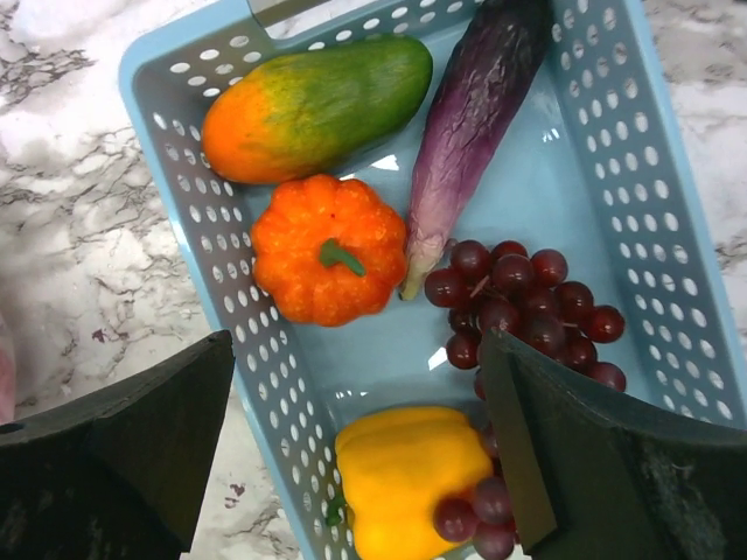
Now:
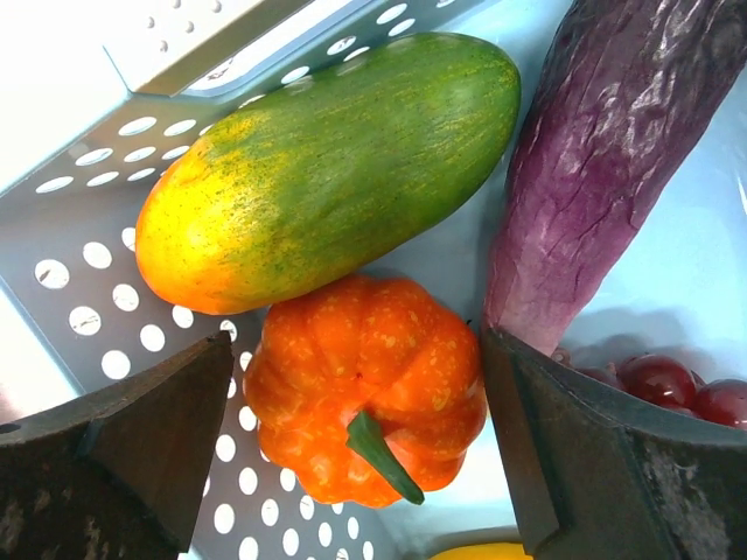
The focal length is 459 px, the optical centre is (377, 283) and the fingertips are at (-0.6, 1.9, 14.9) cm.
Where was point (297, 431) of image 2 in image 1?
[286, 251]
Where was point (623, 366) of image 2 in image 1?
[490, 246]
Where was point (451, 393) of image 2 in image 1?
[386, 232]
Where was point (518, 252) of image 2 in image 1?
[431, 158]
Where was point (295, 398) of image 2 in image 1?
[289, 228]
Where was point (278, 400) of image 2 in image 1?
[277, 229]
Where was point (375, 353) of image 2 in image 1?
[344, 200]
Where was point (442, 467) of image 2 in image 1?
[377, 282]
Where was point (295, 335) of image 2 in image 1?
[296, 188]
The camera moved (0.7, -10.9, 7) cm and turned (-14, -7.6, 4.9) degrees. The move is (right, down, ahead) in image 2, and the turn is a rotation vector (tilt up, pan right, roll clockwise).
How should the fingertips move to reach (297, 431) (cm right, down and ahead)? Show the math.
In image 1: (286, 251)
Lens distortion: small
With the camera's turn undone = (286, 251) rotated by (14, 7.6, -4.9) degrees = (338, 141)
Disparity in y = 141 - 431 = -290 px
Pixels from centre = 141 - 283 = -142 px
Depth = (focal length * move down - pixels from centre * move ahead) / disparity = (459 * (-10.9) - (-142) * 7) / (-290) = (-5003.1 - (-994)) / (-290) = -4009.1 / (-290) = 13.8 cm
Right of the camera = (x - centre x) * depth / focal length = (297 - 377) * 13.8 / 459 = -2.4 cm
Down from the camera = (y - centre y) * depth / focal length = (431 - 283) * 13.8 / 459 = 4.4 cm
From the fingertips = (right, down, depth) - fingertips = (-2.4, 4.4, 13.8) - (-0.6, 1.9, 14.9) = (-1.8, 2.5, -1.1) cm
Between the fingers? maybe
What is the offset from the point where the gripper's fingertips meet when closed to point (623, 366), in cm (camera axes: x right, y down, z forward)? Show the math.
In image 1: (490, 246)
Lens distortion: small
With the camera's turn undone = (490, 246) rotated by (14, 7.6, -4.9) degrees = (557, 110)
Disparity in y = 110 - 366 = -256 px
Pixels from centre = 110 - 283 = -173 px
Depth = (focal length * move down - pixels from centre * move ahead) / disparity = (459 * (-10.9) - (-173) * 7) / (-256) = (-5003.1 - (-1211)) / (-256) = -3792.1 / (-256) = 14.8 cm
Right of the camera = (x - centre x) * depth / focal length = (623 - 377) * 14.8 / 459 = 7.9 cm
Down from the camera = (y - centre y) * depth / focal length = (366 - 283) * 14.8 / 459 = 2.7 cm
From the fingertips = (right, down, depth) - fingertips = (7.9, 2.7, 14.8) - (-0.6, 1.9, 14.9) = (8.5, 0.8, -0.1) cm
Between the fingers? no
